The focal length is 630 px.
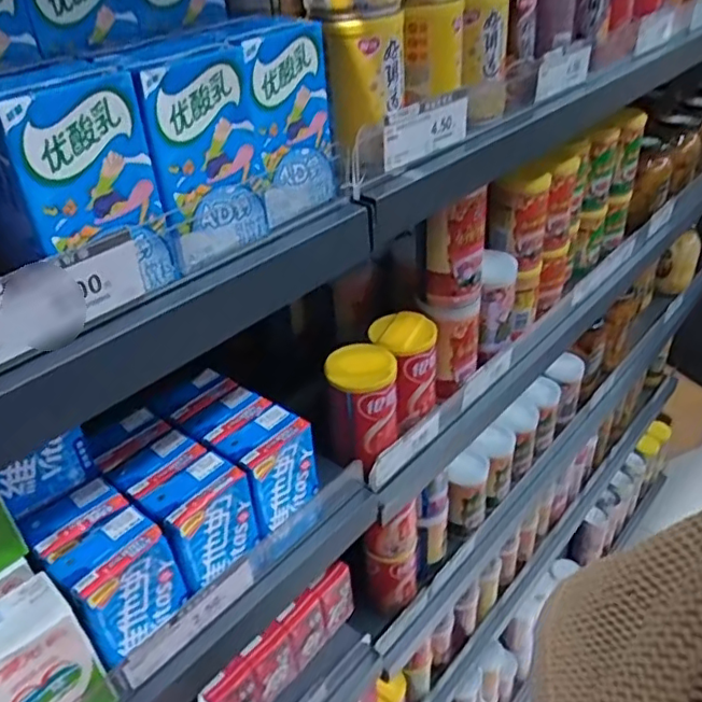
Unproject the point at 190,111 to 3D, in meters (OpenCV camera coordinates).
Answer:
(-0.082, -0.121, 0.320)

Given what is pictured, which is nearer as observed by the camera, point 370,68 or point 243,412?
point 370,68

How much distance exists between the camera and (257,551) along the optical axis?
494 millimetres

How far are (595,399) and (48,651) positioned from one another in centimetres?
98.0

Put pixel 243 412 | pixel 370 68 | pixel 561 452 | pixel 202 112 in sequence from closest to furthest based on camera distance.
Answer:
pixel 202 112
pixel 370 68
pixel 243 412
pixel 561 452

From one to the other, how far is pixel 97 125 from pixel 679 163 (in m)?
1.07

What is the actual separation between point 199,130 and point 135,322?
0.10 m

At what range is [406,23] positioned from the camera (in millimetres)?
445

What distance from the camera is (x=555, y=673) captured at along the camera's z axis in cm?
39.0

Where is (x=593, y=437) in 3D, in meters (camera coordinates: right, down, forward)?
(0.496, 0.177, 1.295)

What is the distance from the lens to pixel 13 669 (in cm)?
36.3

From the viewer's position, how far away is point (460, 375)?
674 millimetres

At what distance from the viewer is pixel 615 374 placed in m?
1.16

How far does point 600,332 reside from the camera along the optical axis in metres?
1.09

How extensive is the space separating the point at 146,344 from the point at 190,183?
0.12 metres

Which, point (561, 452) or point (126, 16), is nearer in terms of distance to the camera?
point (126, 16)

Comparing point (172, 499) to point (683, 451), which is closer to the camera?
point (172, 499)

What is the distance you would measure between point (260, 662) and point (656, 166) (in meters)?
0.89

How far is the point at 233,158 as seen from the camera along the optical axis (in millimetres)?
348

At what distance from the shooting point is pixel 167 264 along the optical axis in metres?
0.34

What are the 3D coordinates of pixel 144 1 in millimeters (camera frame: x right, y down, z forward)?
(-125, -211, 383)

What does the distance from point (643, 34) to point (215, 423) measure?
63.6cm

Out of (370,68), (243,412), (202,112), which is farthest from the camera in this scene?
(243,412)
